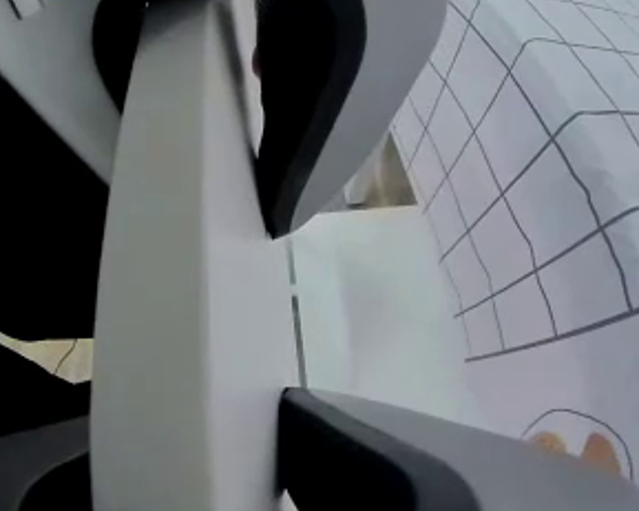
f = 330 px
Question: From the camera's viewpoint, is the point at [323, 182] closer in than the point at [359, 29]?
[A] No
[B] Yes
Answer: A

Question: Can you tell how far the point at [507, 149] is from the camera?
[A] 135 centimetres
[B] 76 centimetres
[C] 43 centimetres
[D] 24 centimetres
Answer: D

Question: How far is the point at [458, 262] away from the point at [359, 29]?
[A] 60 centimetres
[B] 32 centimetres
[C] 17 centimetres
[D] 9 centimetres
Answer: B

Question: What's the distance to the point at [449, 78] from the camera position?
[A] 41 centimetres
[B] 21 centimetres
[C] 29 centimetres
Answer: C

Question: Could you estimate how far the point at [458, 262] is from the camera?
[A] 24 centimetres
[B] 35 centimetres
[C] 73 centimetres
[D] 50 centimetres
Answer: B

Question: Tell me which of the point at [180, 60] and the point at [496, 324] sits nearer to the lens.
[A] the point at [180, 60]
[B] the point at [496, 324]
Answer: A

Question: Roughly how far is the point at [496, 324] from the point at [449, 78] in the actual scene?
[A] 5 centimetres
[B] 9 centimetres
[C] 14 centimetres
[D] 23 centimetres
Answer: D

